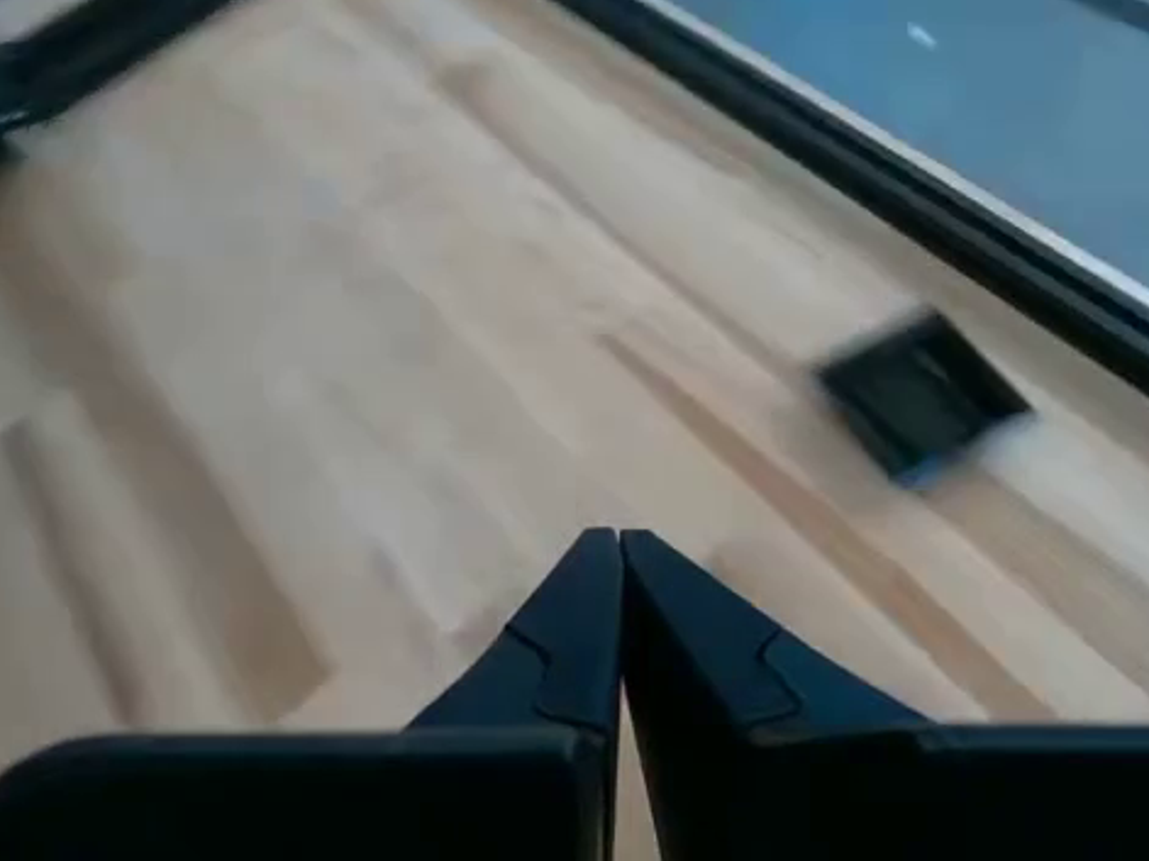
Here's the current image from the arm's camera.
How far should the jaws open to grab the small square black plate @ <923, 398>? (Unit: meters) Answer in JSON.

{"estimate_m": 0.060}

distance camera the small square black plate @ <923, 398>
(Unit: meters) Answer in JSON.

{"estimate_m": 0.322}

